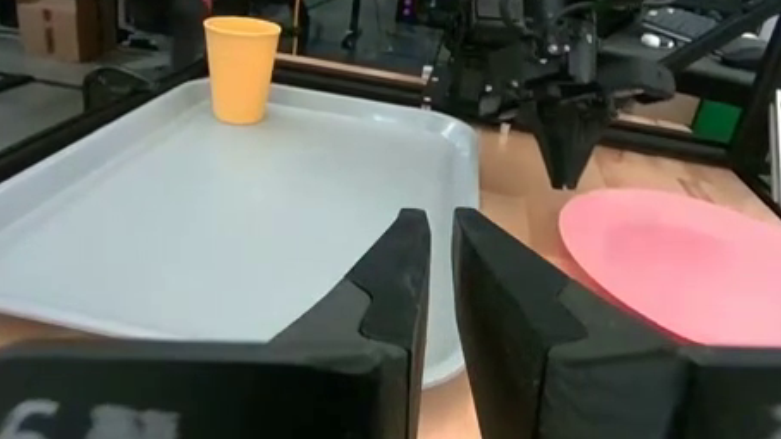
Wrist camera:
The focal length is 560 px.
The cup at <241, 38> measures 0.064 metres across.
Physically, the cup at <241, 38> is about 0.116 metres in length.
